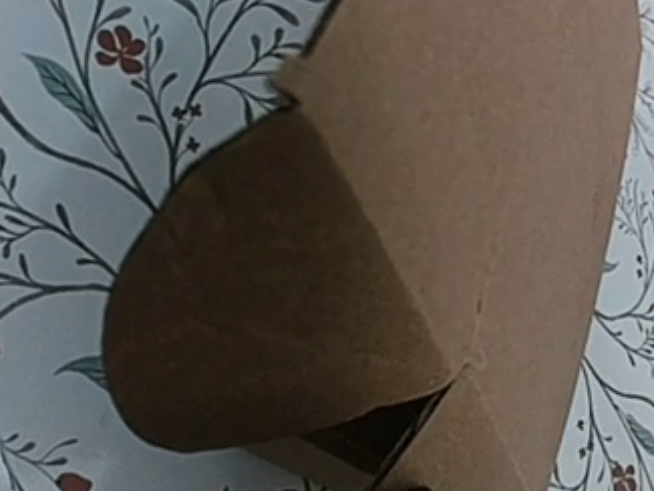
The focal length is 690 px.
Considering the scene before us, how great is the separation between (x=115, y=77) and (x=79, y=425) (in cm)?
9.7

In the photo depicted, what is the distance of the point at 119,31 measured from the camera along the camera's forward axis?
0.190 meters

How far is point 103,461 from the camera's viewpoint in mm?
160

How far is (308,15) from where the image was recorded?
225 mm

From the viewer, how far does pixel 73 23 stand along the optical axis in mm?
184

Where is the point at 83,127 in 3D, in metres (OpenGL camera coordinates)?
(-0.067, 0.031, -0.179)

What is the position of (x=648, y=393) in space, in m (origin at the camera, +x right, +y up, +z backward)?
(0.131, -0.063, -0.257)

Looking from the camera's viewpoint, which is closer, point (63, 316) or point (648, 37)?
point (63, 316)

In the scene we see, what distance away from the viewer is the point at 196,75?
0.199 meters

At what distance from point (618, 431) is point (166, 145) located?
0.638ft

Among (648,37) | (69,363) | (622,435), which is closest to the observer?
(69,363)

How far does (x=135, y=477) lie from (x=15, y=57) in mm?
117

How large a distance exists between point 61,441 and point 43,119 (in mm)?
85

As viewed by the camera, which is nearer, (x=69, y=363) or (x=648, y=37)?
(x=69, y=363)

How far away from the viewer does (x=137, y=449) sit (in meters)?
0.165

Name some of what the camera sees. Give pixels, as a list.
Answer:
- paper box (481, 147)

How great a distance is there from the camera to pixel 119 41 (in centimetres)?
19.0

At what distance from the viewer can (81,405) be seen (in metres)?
0.161
